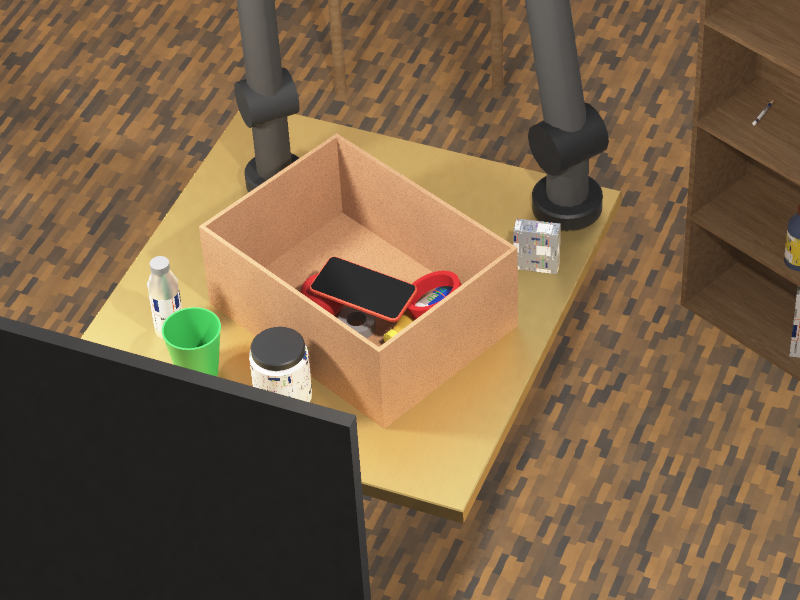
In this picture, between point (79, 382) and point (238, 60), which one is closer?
point (79, 382)

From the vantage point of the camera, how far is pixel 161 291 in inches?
138.08

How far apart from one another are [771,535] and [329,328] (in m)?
1.421

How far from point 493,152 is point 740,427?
1.006 metres

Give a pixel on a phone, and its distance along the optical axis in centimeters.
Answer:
[363, 289], 352.2 centimeters

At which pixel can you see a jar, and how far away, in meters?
(281, 363), 3.373 meters

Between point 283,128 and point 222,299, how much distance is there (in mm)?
323

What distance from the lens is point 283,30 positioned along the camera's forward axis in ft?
18.527

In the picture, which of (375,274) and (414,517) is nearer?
(375,274)

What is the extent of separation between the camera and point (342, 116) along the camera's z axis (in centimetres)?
540.2

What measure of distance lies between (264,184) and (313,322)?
289 millimetres

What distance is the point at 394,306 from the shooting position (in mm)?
3495

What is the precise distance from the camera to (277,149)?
3.740 meters

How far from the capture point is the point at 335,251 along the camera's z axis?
3.705m

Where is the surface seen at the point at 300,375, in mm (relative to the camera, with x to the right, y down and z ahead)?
(-150, 114, 3404)

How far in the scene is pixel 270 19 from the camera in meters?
3.563

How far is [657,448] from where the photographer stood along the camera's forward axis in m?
4.619

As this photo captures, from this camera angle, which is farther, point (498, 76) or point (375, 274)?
point (498, 76)

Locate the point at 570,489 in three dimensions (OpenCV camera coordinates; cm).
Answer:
(34.5, 38.3, 455.1)
